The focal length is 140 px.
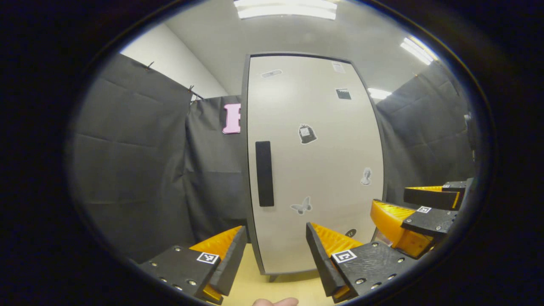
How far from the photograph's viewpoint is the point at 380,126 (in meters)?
0.309

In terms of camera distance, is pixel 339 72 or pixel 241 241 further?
pixel 339 72

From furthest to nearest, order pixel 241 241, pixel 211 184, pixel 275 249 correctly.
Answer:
pixel 211 184
pixel 275 249
pixel 241 241

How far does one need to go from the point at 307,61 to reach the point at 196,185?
1.103 meters

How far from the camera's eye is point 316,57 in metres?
0.342

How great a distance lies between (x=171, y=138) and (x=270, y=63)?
958mm

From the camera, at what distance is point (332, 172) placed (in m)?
0.302

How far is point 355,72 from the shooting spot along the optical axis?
12.87 inches

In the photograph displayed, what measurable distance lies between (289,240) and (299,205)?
4.75 inches

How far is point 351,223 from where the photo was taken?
291 millimetres

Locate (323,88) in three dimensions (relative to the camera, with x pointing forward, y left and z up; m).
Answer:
(0.324, -0.146, 0.214)

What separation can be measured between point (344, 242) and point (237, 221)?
1003 mm

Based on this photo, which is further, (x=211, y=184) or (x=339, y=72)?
(x=211, y=184)

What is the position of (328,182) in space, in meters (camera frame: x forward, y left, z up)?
(0.300, -0.135, -0.076)

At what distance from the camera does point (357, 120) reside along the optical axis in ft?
1.030

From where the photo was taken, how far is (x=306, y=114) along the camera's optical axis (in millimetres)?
316

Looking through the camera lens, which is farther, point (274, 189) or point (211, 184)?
point (211, 184)

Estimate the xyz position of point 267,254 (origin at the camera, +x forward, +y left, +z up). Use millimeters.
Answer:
(286, 11, -319)

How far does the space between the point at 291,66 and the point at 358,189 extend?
1.496 feet

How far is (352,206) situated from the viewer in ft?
0.966

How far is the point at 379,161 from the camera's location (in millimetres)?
302

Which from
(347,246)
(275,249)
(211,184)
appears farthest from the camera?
(211,184)

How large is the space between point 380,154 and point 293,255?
0.419m
